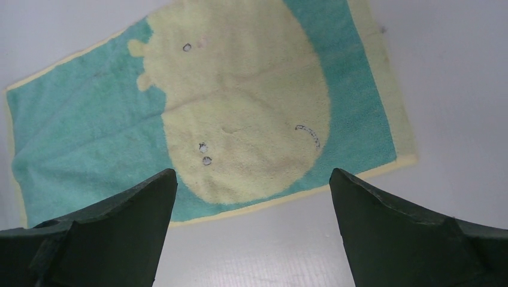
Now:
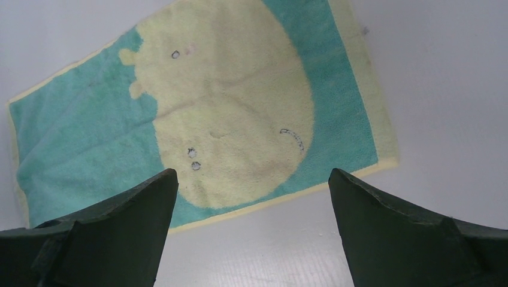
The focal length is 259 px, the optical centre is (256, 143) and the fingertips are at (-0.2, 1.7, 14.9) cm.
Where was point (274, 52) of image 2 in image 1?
[290, 47]
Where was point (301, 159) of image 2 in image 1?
[317, 156]
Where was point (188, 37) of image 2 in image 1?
[201, 30]
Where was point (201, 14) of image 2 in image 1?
[215, 7]
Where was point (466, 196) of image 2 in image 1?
[482, 197]
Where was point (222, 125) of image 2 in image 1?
[235, 120]
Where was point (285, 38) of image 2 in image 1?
[302, 34]
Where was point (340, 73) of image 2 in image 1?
[357, 70]
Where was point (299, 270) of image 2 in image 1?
[304, 271]
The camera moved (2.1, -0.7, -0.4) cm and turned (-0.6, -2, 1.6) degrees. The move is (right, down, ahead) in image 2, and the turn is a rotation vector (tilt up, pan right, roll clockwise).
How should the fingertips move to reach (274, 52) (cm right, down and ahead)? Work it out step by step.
In image 1: (290, 47)
Lens distortion: small
With the camera's turn undone = (290, 47) rotated by (0.6, 2, -1.6) degrees = (297, 42)
Shift in x = 297 - 274 = 23 px
Pixels from centre = 297 - 256 = 41 px
Depth = (focal length * move right - pixels from centre * move ahead) / shift = (259 * 2.1 - 41 * (-0.4)) / 23 = (543.9 - (-16.4)) / 23 = 560.3 / 23 = 24.4 cm
Right of the camera = (x - centre x) * depth / focal length = (274 - 256) * 24.4 / 259 = 1.7 cm
Down from the camera = (y - centre y) * depth / focal length = (52 - 143) * 24.4 / 259 = -8.6 cm
From the fingertips = (right, down, depth) - fingertips = (1.7, -8.6, 24.4) - (-0.2, 1.7, 14.9) = (1.9, -10.3, 9.5) cm
Is that point where the fingertips would close? no
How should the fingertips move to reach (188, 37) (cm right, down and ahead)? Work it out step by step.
In image 1: (201, 30)
Lens distortion: small
With the camera's turn undone = (201, 30) rotated by (0.6, 2, -1.6) degrees = (207, 29)
Shift in x = 207 - 188 = 19 px
Pixels from centre = 207 - 256 = -49 px
Depth = (focal length * move right - pixels from centre * move ahead) / shift = (259 * 2.1 - (-49) * (-0.4)) / 19 = (543.9 - 19.6) / 19 = 524.3 / 19 = 27.6 cm
Right of the camera = (x - centre x) * depth / focal length = (188 - 256) * 27.6 / 259 = -7.2 cm
Down from the camera = (y - centre y) * depth / focal length = (37 - 143) * 27.6 / 259 = -11.3 cm
From the fingertips = (right, down, depth) - fingertips = (-7.2, -11.3, 27.6) - (-0.2, 1.7, 14.9) = (-7.0, -13.0, 12.7) cm
Is that point where the fingertips would close? no
